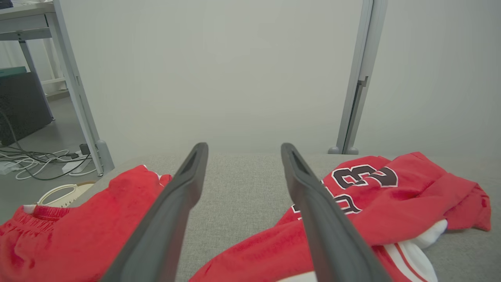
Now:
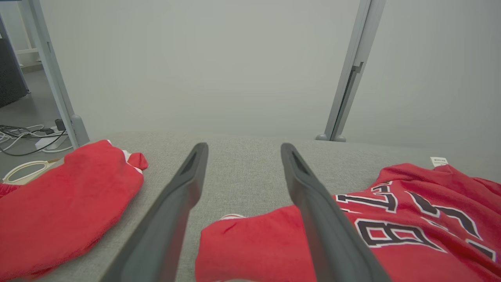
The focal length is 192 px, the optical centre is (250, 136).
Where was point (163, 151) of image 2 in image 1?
hidden
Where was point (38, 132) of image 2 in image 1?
[64, 156]
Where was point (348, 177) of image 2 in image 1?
hidden
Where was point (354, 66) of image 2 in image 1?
[359, 81]
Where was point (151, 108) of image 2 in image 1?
[170, 130]
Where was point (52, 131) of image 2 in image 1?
[77, 156]
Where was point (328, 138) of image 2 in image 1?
[340, 150]
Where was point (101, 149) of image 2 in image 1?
[140, 174]
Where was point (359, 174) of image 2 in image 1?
hidden
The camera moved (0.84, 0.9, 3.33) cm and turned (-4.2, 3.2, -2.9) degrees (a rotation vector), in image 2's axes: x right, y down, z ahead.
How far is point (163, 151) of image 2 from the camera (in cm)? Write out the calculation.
In image 1: hidden, so can't triangulate
Estimated depth ~ 34.0 cm
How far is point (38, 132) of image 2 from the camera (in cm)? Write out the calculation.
In image 1: (64, 156)
Lens distortion: too large to triangulate
Estimated depth ~ 97.5 cm
